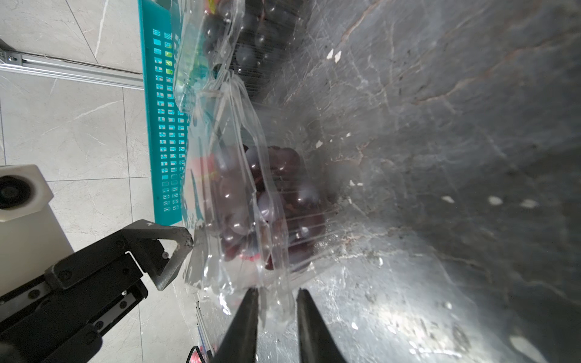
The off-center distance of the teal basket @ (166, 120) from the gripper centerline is 7 inches left.
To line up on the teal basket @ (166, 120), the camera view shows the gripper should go up.
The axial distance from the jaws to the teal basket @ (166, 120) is 10 inches.
